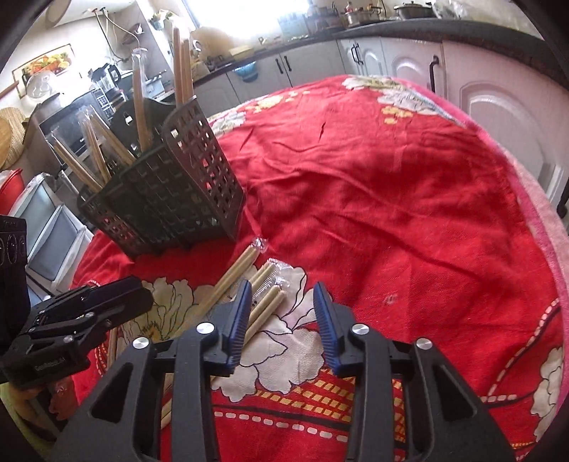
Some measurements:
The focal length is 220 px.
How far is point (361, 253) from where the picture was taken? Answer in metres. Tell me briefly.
About 0.140 metres.

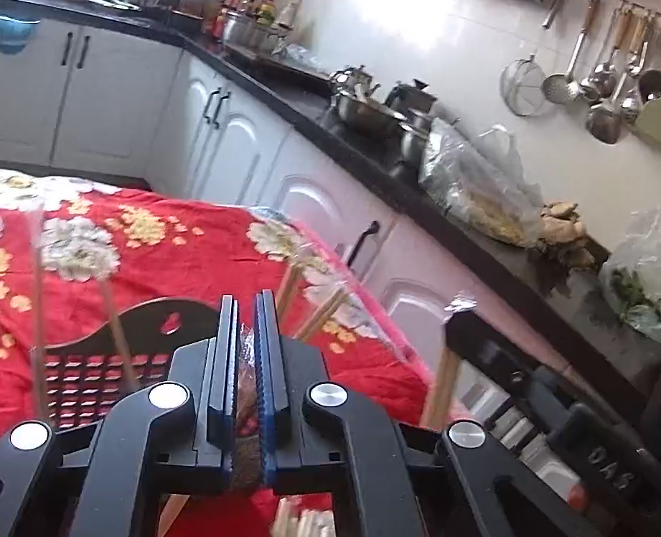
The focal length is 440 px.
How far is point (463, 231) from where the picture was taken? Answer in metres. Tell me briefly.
About 0.646 metres.

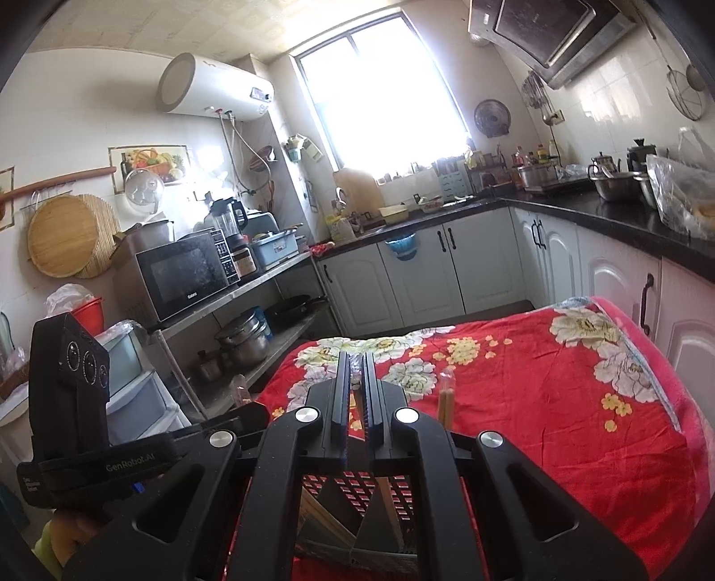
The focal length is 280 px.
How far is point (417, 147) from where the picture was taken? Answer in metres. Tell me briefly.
About 1.893 metres.

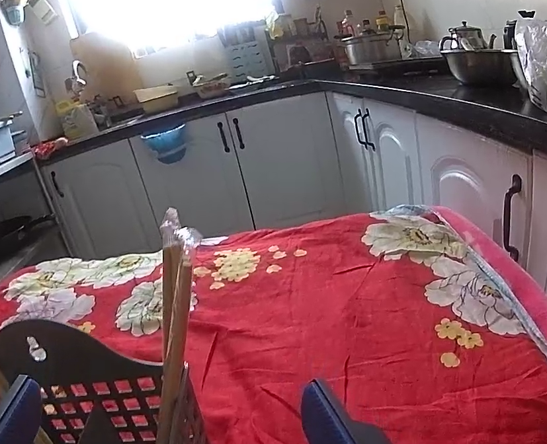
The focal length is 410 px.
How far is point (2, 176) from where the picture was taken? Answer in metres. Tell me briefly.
About 1.525 metres.

